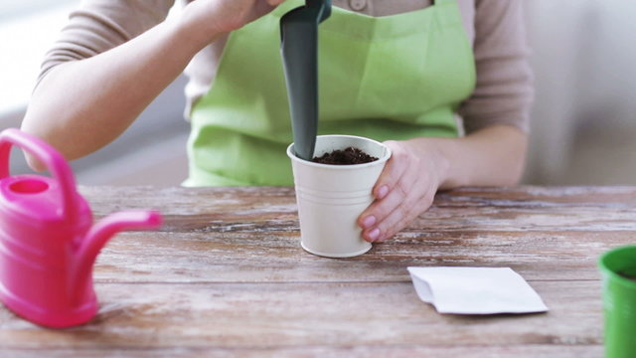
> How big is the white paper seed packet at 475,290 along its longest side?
Approximately 12.2 cm
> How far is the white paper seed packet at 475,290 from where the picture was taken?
Approximately 104.5 cm
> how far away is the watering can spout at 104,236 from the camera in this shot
Approximately 96.5 cm
